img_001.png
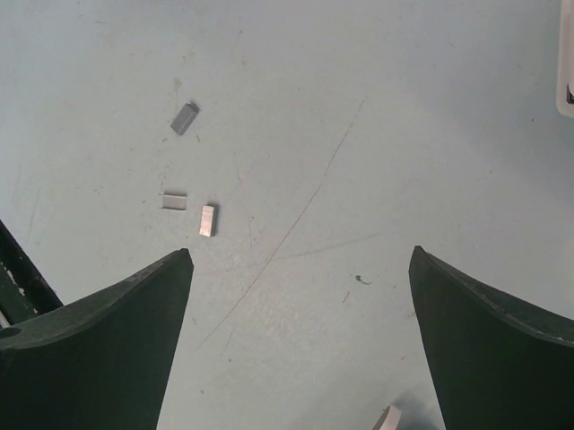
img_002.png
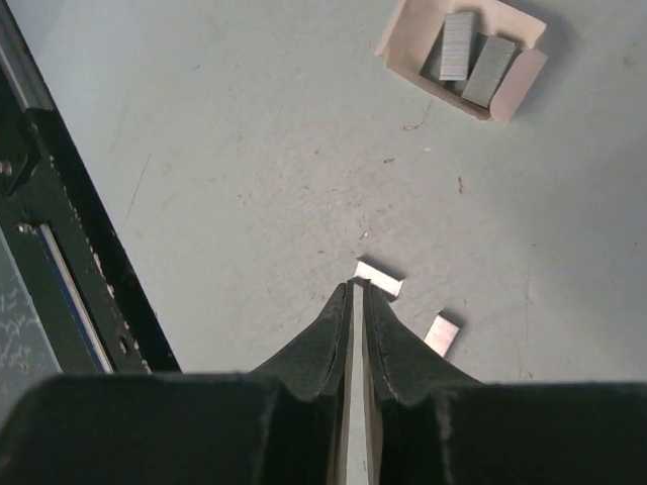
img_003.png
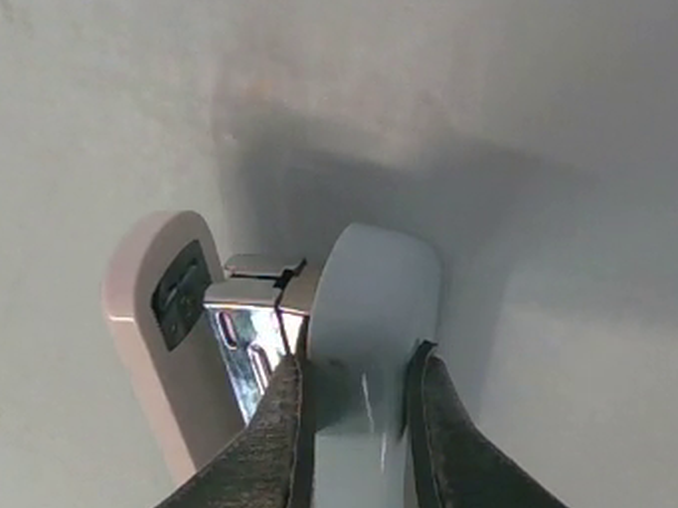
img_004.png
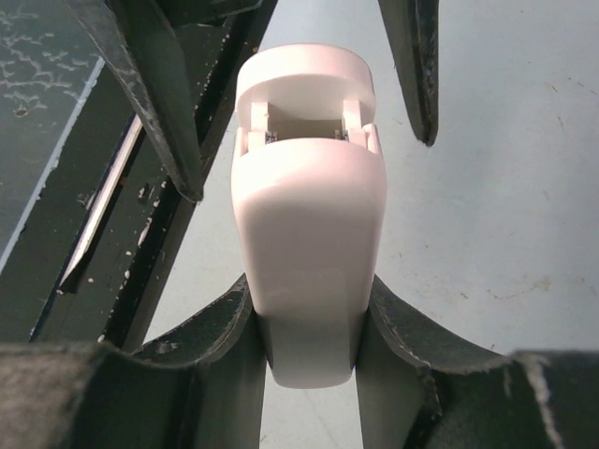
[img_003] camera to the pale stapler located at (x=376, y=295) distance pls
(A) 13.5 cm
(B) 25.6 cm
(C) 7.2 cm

A

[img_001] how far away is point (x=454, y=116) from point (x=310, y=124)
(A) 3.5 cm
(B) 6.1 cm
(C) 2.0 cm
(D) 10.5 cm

D

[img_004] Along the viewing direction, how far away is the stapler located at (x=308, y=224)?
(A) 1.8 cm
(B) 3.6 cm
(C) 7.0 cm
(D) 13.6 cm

C

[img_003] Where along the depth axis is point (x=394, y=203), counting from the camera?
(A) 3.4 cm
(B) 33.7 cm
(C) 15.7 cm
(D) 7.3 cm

C

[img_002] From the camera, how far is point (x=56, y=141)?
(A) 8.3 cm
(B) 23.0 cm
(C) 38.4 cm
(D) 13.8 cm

C

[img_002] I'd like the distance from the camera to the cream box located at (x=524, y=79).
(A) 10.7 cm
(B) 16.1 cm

B

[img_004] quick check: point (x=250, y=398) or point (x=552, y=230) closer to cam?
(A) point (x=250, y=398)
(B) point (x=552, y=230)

A

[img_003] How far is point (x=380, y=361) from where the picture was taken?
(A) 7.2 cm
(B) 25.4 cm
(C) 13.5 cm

C

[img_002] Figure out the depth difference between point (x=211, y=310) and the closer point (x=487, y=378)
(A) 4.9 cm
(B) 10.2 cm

B

